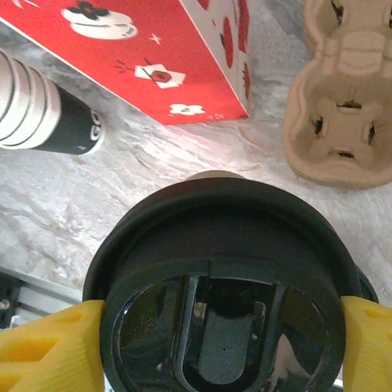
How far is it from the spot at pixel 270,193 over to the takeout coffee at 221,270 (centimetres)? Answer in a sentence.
Measured in 3D, the distance from the spot at pixel 270,193 to the takeout coffee at 221,270 is 2.6 cm.
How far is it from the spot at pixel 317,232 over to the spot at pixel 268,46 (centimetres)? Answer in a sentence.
Measured in 3D, the distance from the spot at pixel 317,232 to the spot at pixel 268,46 is 32.9 cm.
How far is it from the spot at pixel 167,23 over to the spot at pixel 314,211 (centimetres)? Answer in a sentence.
Measured in 3D, the distance from the spot at pixel 167,23 to the spot at pixel 314,211 is 15.2 cm.
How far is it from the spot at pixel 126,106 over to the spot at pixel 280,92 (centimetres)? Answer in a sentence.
Measured in 3D, the distance from the spot at pixel 126,106 to the spot at pixel 280,92 is 19.6 cm.
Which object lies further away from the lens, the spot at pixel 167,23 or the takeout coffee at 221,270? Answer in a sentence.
When the spot at pixel 167,23 and the takeout coffee at 221,270 are compared by camera distance, the farther is the spot at pixel 167,23.
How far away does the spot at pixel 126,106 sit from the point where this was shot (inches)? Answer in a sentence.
Measured from the camera, the spot at pixel 126,106 is 16.5 in away.
